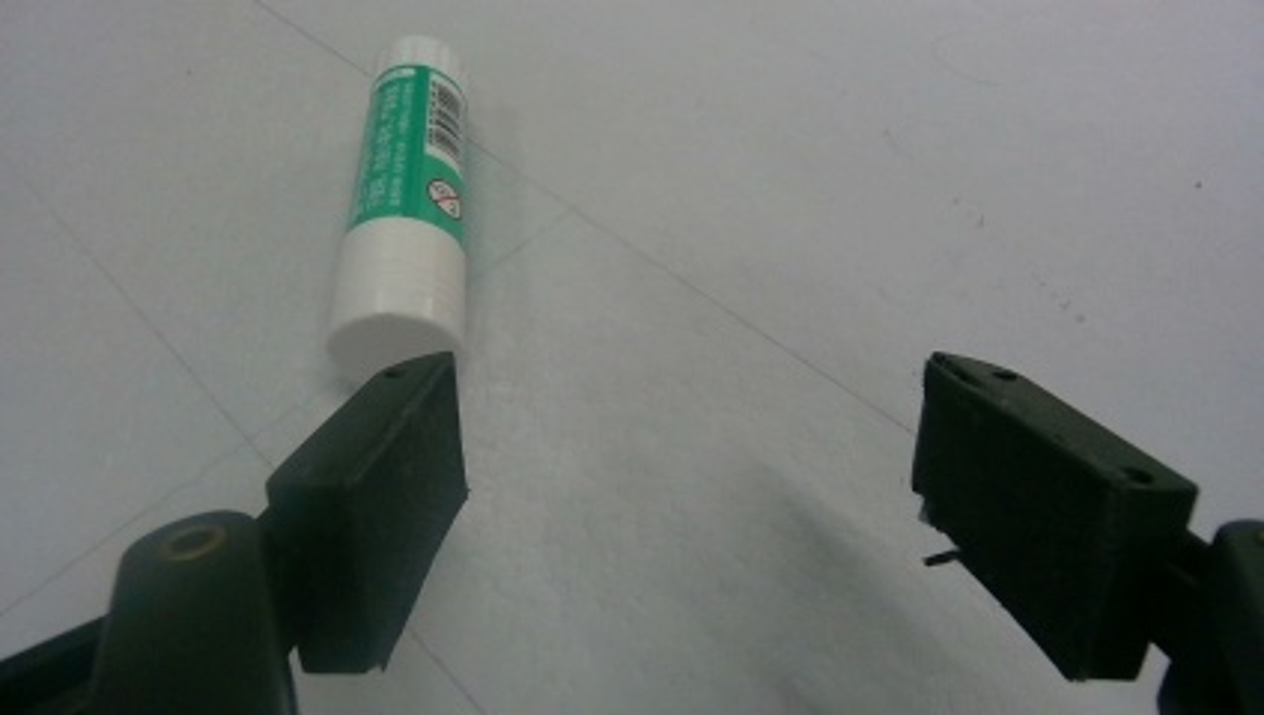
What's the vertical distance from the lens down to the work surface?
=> 11.8 centimeters.
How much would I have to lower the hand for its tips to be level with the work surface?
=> 2.2 centimeters.
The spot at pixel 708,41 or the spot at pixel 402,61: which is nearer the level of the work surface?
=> The spot at pixel 708,41.
